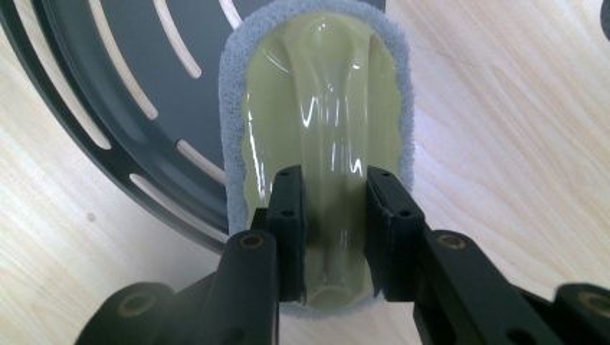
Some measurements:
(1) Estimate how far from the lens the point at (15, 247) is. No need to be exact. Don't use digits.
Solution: twenty-two centimetres
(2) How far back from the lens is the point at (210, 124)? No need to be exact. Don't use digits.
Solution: twenty-one centimetres
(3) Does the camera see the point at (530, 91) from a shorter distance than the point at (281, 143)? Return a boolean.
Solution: false
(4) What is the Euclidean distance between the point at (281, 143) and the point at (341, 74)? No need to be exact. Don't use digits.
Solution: three centimetres
